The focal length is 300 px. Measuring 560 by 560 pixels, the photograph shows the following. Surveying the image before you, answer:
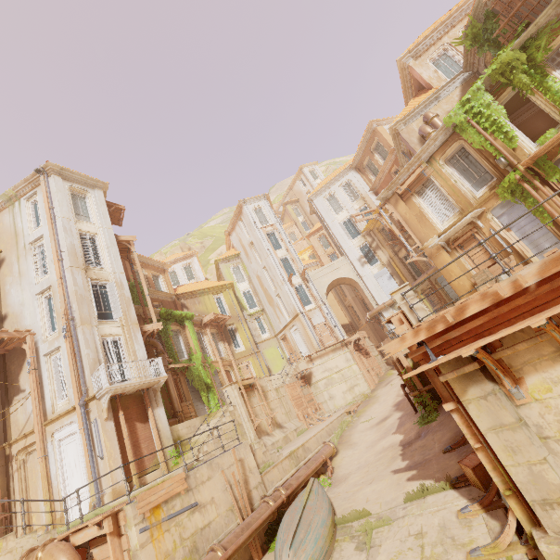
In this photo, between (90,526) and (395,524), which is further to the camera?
(395,524)

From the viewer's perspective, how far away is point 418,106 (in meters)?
20.0

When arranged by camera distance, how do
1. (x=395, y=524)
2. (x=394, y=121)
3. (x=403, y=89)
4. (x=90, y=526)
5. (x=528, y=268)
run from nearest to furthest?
(x=528, y=268) → (x=90, y=526) → (x=395, y=524) → (x=394, y=121) → (x=403, y=89)

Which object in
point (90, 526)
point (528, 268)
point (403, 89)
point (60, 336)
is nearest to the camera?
point (528, 268)

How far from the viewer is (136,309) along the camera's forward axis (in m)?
21.5

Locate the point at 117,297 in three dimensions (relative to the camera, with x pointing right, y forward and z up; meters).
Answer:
(-10.04, 18.06, -1.07)

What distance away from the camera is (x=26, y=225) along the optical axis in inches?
760

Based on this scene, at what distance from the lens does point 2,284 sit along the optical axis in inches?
719

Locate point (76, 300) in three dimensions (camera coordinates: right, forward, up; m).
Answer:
(-11.16, 16.01, -1.15)

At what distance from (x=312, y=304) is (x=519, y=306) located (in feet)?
88.0

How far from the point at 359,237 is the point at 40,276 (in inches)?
1142

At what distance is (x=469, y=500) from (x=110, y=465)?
44.4 feet

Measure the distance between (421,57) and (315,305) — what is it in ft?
72.3

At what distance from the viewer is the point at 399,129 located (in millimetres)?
20715

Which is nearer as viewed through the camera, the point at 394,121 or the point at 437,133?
the point at 437,133

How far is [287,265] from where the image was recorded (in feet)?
112

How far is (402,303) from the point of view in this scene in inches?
293

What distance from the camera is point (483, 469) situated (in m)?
7.57

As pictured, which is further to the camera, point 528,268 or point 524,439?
point 524,439

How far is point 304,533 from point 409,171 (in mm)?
18596

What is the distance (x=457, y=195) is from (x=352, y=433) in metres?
15.2

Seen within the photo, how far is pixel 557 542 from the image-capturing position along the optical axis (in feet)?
16.6

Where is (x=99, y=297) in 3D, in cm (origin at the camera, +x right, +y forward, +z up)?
(-1099, 1781, -105)
